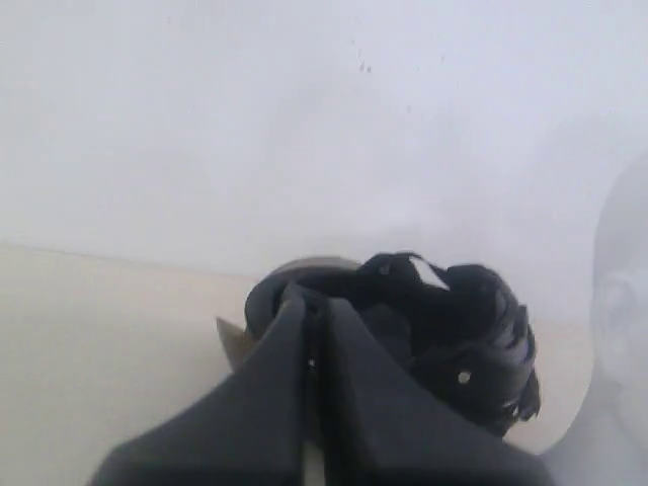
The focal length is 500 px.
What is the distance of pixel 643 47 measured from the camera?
25.83 inches

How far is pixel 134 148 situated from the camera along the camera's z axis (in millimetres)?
703

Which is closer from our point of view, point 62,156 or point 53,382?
point 53,382

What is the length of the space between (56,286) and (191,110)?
0.296m

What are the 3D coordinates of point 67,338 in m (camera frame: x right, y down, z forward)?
(-0.292, 0.135, 0.574)

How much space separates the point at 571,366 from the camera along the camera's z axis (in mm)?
696

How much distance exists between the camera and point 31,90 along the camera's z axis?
2.202 feet

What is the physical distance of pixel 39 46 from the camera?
65.0 centimetres

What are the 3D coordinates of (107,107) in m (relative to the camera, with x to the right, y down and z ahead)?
(-0.292, -0.154, 0.683)

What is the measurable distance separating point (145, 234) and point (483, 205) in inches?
20.02

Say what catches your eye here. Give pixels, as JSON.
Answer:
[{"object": "helmet", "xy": [456, 335]}]

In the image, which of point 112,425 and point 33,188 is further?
point 33,188

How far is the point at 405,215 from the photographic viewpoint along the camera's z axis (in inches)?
29.58

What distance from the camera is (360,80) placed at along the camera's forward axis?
68.4 cm

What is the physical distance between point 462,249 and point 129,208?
50.6 cm

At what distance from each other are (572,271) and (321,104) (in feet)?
1.545

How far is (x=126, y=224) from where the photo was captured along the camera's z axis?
745mm

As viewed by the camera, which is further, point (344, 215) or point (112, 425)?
point (344, 215)
